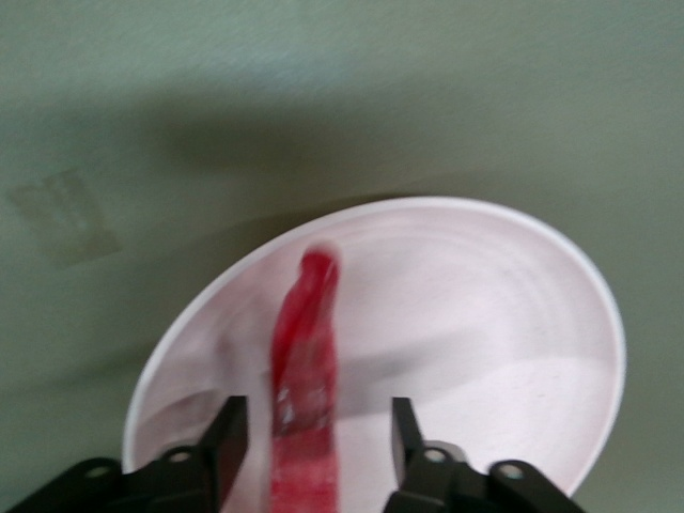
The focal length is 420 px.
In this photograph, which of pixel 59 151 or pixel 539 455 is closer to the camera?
pixel 59 151

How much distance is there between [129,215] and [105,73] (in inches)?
1.75

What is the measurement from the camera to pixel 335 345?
0.17m

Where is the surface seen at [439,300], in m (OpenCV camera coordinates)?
(0.039, 0.016, 0.170)

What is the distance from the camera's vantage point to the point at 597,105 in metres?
0.16

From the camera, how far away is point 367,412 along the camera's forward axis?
0.602 feet

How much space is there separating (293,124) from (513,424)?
17.1cm

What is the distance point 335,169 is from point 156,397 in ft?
0.34

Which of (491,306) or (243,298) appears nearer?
(243,298)

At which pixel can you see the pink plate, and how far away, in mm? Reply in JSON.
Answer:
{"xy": [481, 331], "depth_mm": 179}

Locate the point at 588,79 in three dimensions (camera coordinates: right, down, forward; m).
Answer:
(0.094, -0.070, 0.158)

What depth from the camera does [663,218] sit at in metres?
0.19

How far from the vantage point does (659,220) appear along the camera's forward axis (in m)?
0.19

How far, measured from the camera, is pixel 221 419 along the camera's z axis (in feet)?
0.45

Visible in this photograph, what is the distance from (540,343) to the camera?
0.602 ft

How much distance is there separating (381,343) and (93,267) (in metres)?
0.11

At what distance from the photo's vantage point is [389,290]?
0.16 metres

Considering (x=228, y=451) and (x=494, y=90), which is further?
(x=494, y=90)
